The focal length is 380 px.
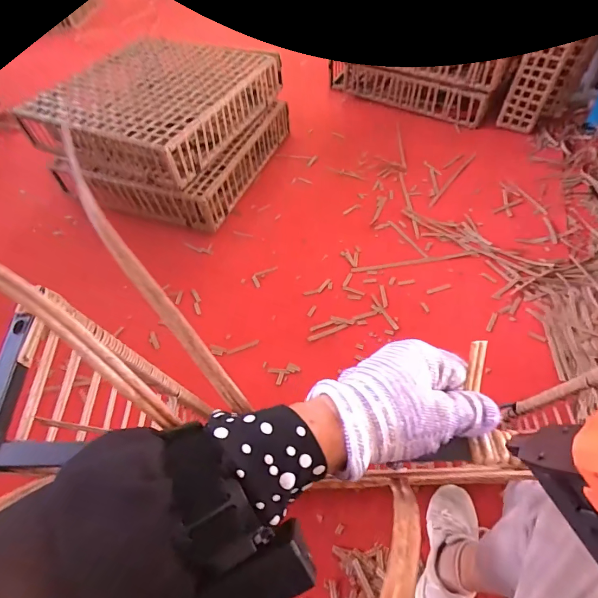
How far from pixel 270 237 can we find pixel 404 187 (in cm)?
52.2

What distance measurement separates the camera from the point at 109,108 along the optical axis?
45.29 inches

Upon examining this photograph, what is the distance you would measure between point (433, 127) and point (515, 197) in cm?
50.1

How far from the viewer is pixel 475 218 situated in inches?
48.04

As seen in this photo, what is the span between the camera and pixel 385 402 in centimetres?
19.3

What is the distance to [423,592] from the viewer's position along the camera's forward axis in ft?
2.011

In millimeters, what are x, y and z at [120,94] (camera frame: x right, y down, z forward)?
(-563, -643, 1191)

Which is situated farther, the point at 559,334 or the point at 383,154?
the point at 383,154

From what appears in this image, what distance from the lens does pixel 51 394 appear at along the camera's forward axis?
0.321 m

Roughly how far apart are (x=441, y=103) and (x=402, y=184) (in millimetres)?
490

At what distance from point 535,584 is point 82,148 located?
1.405 metres

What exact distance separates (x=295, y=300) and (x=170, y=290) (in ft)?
1.205

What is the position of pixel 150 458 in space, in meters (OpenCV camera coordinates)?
(-0.067, 0.072, 0.170)

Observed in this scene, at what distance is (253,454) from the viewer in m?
0.175

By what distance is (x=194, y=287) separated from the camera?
112.7 cm

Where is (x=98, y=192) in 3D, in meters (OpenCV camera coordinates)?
(-0.632, -0.336, 1.197)

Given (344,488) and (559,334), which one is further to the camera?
(559,334)

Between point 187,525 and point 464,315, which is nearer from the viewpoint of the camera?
point 187,525

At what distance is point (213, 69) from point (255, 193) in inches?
16.92

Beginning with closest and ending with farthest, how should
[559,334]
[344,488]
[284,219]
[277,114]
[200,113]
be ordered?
[344,488] < [559,334] < [200,113] < [284,219] < [277,114]

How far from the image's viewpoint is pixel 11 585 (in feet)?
0.460

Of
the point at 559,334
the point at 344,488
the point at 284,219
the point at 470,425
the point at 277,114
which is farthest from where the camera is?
the point at 277,114

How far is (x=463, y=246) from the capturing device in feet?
3.735
